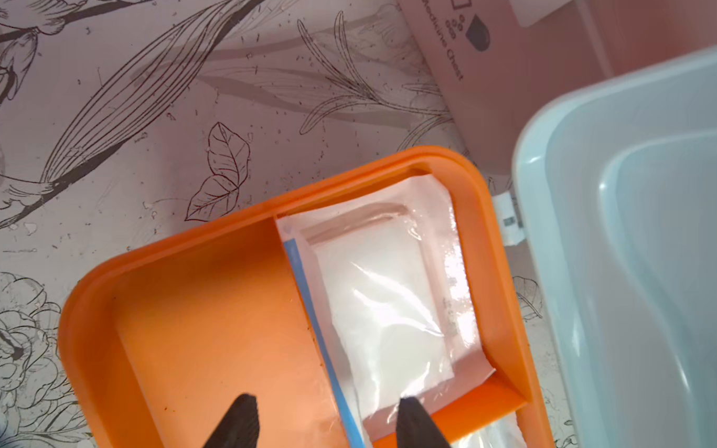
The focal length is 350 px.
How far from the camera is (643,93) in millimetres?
110

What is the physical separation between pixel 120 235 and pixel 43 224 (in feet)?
0.151

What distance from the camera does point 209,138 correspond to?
0.752ft

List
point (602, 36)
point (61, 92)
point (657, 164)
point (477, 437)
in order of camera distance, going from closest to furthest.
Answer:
point (657, 164), point (602, 36), point (477, 437), point (61, 92)

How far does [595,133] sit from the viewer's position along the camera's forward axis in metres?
0.122

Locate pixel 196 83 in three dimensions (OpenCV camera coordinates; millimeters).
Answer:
(-108, -87, 224)

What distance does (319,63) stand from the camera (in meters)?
0.243

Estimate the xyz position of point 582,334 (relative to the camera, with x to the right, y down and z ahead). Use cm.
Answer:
(8.9, 4.1, 15.0)

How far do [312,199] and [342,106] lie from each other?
14.6cm

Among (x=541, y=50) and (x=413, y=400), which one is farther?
(x=541, y=50)

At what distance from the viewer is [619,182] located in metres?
0.129

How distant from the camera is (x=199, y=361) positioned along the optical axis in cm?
13.7

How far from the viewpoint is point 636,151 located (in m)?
0.122

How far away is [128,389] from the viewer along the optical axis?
127mm

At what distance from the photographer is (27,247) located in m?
0.207

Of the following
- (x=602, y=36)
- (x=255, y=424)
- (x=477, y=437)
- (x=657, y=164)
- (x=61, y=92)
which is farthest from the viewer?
(x=61, y=92)

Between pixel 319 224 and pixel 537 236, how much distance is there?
3.30 inches

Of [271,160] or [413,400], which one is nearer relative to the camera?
[413,400]

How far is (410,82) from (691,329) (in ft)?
0.656

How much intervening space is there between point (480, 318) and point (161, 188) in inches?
8.04

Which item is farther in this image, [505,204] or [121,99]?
[121,99]

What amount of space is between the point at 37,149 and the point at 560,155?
0.284 meters

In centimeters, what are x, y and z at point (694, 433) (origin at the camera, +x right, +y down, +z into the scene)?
(12.2, 7.1, 14.1)
